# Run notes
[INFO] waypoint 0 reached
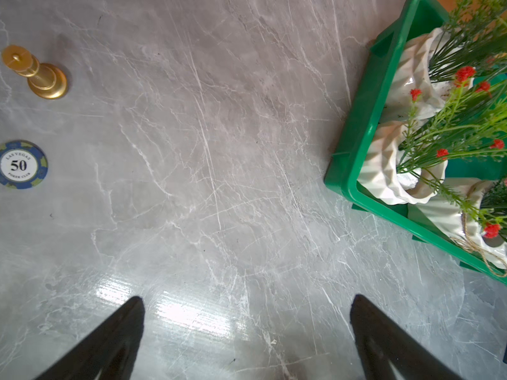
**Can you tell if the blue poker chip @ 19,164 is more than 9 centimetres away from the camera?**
yes

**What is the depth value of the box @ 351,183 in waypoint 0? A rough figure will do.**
Close to 23 centimetres.

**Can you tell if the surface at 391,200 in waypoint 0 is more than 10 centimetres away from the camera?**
yes

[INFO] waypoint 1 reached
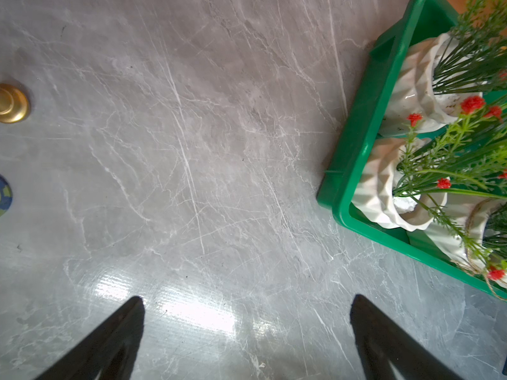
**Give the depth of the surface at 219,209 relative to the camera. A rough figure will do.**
24 centimetres, roughly.

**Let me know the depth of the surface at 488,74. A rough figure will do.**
About 18 centimetres.

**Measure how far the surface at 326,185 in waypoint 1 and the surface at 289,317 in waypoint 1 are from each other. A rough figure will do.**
They're about 16 centimetres apart.

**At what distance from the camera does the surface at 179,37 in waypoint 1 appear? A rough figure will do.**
Roughly 21 centimetres.

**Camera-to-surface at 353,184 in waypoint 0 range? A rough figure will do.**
Its depth is about 23 centimetres.

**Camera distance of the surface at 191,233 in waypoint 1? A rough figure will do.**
Estimated at 23 centimetres.

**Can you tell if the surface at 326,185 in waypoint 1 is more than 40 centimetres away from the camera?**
no

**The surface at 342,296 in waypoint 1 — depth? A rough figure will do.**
30 centimetres from the camera.

